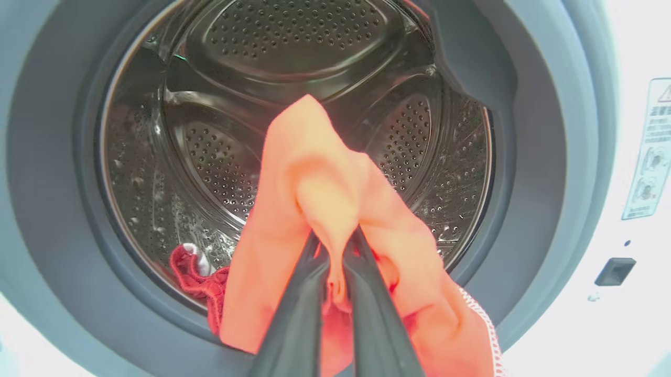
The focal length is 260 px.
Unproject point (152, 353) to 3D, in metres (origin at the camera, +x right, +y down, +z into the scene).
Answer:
(-0.130, 0.123, 0.177)

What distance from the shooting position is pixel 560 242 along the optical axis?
0.13 meters

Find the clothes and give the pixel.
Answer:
[314, 184]

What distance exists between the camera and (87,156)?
160mm

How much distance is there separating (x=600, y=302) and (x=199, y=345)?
0.29 metres

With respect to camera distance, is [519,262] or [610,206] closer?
[610,206]

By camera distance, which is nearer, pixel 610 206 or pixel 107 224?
pixel 610 206

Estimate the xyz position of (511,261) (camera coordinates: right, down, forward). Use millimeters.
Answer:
(117, 52, 166)

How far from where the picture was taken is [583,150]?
10.4cm

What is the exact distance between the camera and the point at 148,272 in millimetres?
217

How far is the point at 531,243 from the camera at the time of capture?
0.15 metres

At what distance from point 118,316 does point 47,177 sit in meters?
0.11

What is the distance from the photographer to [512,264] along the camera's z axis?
16.5 centimetres

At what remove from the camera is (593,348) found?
16.6 cm

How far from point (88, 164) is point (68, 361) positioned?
122 mm

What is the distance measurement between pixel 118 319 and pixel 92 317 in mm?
21

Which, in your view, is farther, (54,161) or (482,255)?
(482,255)

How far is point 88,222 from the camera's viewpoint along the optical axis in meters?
0.17
